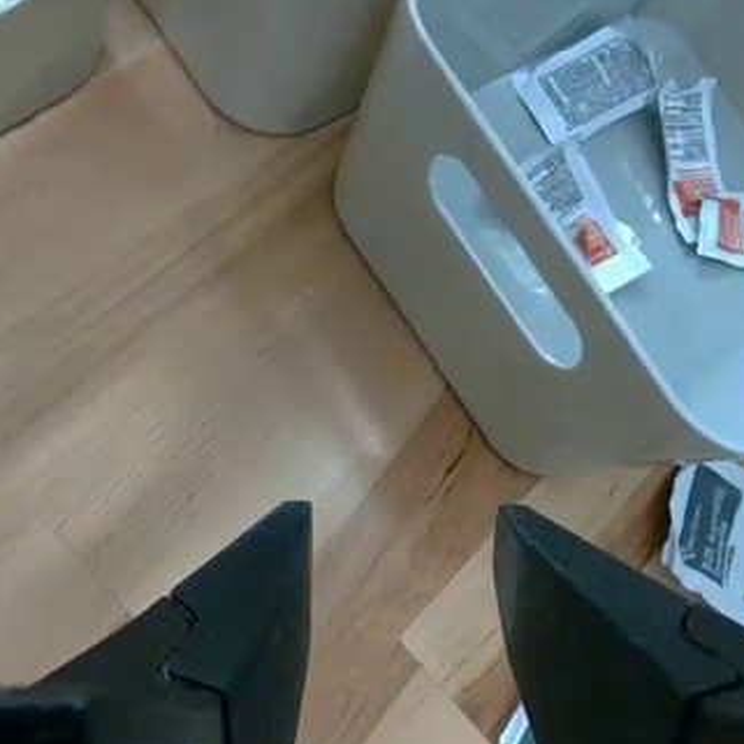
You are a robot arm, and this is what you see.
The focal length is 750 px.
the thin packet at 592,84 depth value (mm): 273
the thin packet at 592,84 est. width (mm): 30
